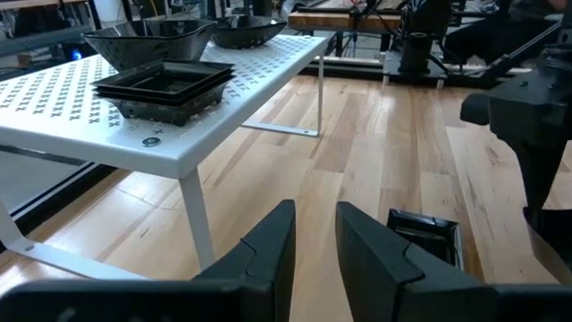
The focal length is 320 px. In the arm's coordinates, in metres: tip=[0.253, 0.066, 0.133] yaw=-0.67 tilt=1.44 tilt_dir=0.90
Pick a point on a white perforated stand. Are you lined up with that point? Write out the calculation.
White perforated stand: pixel (39, 112)
Going straight down, the gripper lands: below the image
Offset right in the image: about -0.177 m
Offset up in the image: about 0.112 m
Image right, in the arm's axes = (cos(yaw), sin(yaw)) = (cos(-0.67), sin(-0.67)) = (0.784, -0.621)
Image up, in the arm's axes = (-sin(yaw), cos(yaw)) = (0.621, 0.784)
Move = offset right * image right + offset up * image up = -0.177 * (0.784, -0.621) + 0.112 * (0.621, 0.784) = (-0.069, 0.198) m
Target = tip + move = (0.253, 0.066) + (-0.069, 0.198) = (0.184, 0.264) m
Length of the move = sqrt((-0.069)^2 + 0.198^2) = 0.210 m
Lined up (within 0.02 m)? 0.210 >= 0.02, so no
